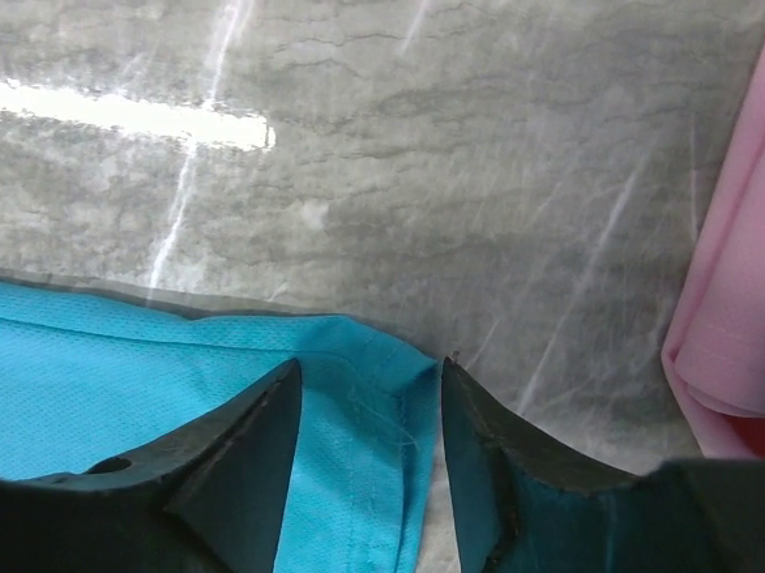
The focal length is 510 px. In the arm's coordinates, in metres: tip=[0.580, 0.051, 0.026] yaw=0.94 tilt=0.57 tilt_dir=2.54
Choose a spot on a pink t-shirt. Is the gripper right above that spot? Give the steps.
Pink t-shirt: pixel (743, 261)
Where the gripper would land: (369, 370)
Gap right in the image ≈ 0.092 m
Gap up in the image ≈ 0.036 m
Image right, in the arm's axes = (cos(yaw), sin(yaw)) = (cos(0.94), sin(0.94)) = (0.590, 0.808)
Image up, in the arm's axes = (-sin(yaw), cos(yaw)) = (-0.808, 0.590)
Move = gap right · image right + gap up · image up = 0.092 · (0.590, 0.808) + 0.036 · (-0.808, 0.590) = (0.025, 0.096) m
New position = tip + move = (0.580, 0.051) + (0.025, 0.096) = (0.605, 0.147) m
Length of the move = √(0.025² + 0.096²) = 0.099 m
Lined up (within 0.02 m)? 0.099 ≥ 0.02, so no
